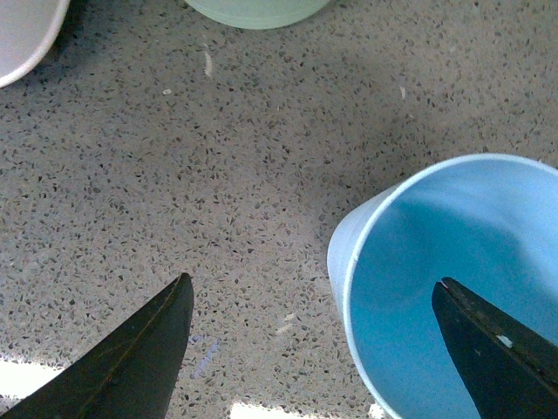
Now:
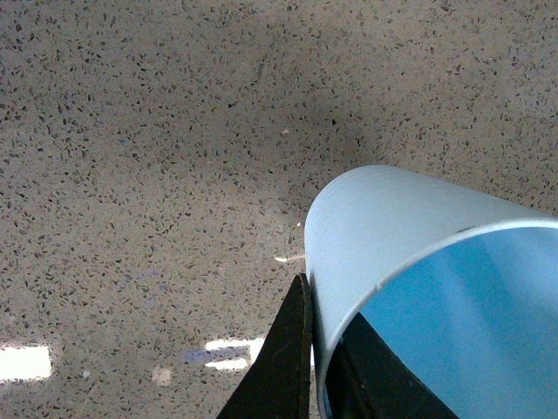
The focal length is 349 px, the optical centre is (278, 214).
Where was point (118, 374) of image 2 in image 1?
out of view
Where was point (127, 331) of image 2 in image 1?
out of view
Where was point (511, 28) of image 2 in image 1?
out of view
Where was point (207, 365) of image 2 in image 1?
out of view
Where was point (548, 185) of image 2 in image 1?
out of view
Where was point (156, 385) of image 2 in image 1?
out of view
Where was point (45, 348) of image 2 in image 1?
out of view
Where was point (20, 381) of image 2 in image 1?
out of view
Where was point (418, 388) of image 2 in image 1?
on the gripper
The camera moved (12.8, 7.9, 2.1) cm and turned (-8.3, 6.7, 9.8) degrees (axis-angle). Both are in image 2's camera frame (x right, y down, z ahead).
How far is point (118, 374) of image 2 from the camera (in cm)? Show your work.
Match in image 1: out of view, so can't triangulate
Depth: about 17.8 cm
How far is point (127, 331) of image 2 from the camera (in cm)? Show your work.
Match in image 1: out of view, so can't triangulate
Depth: about 17.6 cm
